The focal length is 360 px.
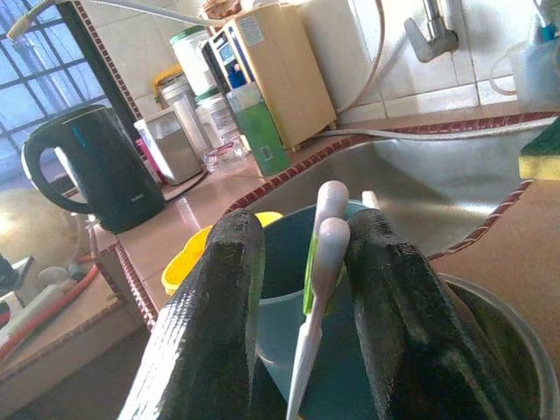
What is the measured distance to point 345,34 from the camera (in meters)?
0.691

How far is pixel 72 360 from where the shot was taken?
676 millimetres

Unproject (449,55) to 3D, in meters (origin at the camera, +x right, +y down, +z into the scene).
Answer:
(0.265, -0.233, 0.548)

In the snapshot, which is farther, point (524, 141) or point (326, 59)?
point (326, 59)

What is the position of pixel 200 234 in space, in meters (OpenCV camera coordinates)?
(-0.077, 0.029, 0.355)

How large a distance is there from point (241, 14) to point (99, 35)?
0.683 m

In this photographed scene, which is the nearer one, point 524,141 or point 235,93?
point 524,141

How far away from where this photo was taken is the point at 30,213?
1053 mm

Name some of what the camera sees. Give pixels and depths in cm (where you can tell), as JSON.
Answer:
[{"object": "mug", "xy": [289, 333]}, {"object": "utensil", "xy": [318, 262], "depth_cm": 9.0}]

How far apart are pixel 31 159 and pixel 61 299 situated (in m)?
0.317

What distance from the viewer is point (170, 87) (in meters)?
1.113

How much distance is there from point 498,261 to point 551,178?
116mm

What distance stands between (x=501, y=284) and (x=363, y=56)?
0.572 metres

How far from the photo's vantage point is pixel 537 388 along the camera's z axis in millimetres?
142

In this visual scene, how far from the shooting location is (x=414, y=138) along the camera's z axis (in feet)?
1.842

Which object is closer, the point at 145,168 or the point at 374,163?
the point at 374,163

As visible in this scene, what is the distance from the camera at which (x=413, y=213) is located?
63.1 centimetres

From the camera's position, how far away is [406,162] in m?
0.606
